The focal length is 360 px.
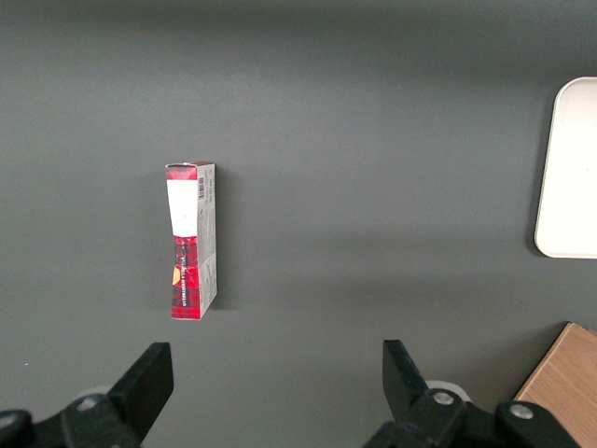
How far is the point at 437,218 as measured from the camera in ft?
1.754

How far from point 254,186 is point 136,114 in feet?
0.622

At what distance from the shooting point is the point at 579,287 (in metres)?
0.561

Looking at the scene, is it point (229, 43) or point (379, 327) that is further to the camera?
point (379, 327)

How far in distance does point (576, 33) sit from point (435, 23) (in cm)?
19.2

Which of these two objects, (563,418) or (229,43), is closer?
(229,43)

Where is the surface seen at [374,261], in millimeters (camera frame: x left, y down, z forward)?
(-111, 50, 546)

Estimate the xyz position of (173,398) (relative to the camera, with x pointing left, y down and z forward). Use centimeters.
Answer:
(21.9, 29.2, 62.1)

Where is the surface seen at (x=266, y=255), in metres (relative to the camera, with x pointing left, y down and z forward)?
(0.052, 0.039, 0.543)

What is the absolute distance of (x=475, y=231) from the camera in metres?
0.539

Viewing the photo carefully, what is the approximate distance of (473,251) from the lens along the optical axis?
0.545 metres

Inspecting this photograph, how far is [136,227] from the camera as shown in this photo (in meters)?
0.532

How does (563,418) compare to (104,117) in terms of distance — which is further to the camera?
(563,418)

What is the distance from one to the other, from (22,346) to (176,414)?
0.263 metres

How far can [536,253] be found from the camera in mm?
549

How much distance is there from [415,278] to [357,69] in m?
0.315

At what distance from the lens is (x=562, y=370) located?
1.779 ft

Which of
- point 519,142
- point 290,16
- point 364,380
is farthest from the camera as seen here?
point 364,380

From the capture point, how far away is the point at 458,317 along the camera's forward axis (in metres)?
0.566

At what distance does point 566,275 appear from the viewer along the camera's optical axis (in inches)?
21.88

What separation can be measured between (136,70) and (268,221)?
0.274 meters

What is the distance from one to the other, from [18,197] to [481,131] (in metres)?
0.672

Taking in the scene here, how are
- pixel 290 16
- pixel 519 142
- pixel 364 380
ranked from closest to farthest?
pixel 290 16, pixel 519 142, pixel 364 380
